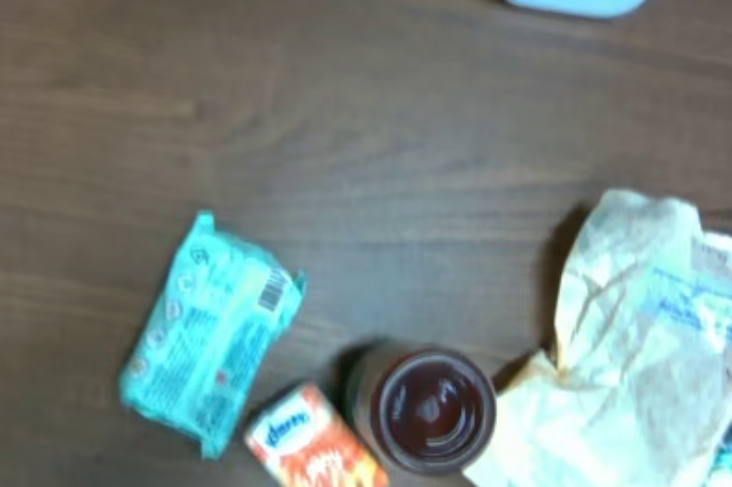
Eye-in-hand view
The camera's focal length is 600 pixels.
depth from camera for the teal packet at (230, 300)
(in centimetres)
In this image, the depth of the teal packet at (230, 300) is roughly 34.9cm.

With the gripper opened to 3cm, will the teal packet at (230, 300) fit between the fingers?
no

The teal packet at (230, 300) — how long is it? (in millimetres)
Taking its longest dimension, the teal packet at (230, 300) measures about 113mm.

